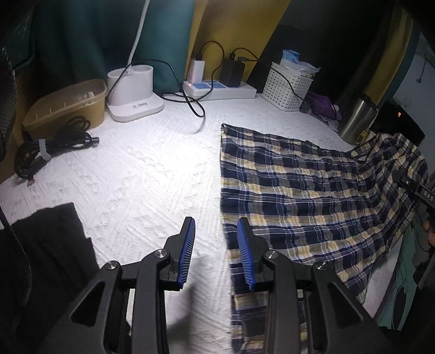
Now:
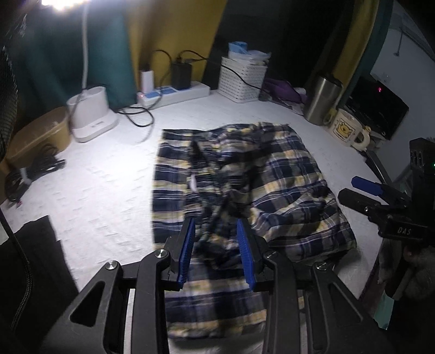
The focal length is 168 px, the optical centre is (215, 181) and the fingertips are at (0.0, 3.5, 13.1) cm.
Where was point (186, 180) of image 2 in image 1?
[255, 182]
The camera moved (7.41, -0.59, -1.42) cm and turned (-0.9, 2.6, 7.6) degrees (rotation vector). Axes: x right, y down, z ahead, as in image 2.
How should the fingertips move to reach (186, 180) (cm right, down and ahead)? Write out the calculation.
Match in image 1: (255, 182)
Lens distortion: small
With the camera's turn undone = (255, 182) rotated by (0.9, -2.6, -7.6) degrees = (247, 175)
Disparity in x = 247 − 186 = 61 px
Pixels from centre = 247 − 215 = 32 px
Depth = (focal length × move right − pixels from centre × move ahead) ÷ disparity = (168 × 7.41 − 32 × (-1.42)) ÷ 61 = (1244.88 − (-45.44)) ÷ 61 = 1290.32 ÷ 61 = 21.2 cm
Right of the camera = (x − centre x) × depth ÷ focal length = (186 − 215) × 21.2 ÷ 168 = -3.7 cm
Down from the camera = (y − centre y) × depth ÷ focal length = (180 − 181) × 21.2 ÷ 168 = -0.1 cm
From the fingertips = (right, down, depth) − fingertips = (-3.7, -0.1, 21.2) − (0.0, 3.5, 13.1) = (-3.7, -3.6, 8.1) cm
Between the fingers? no
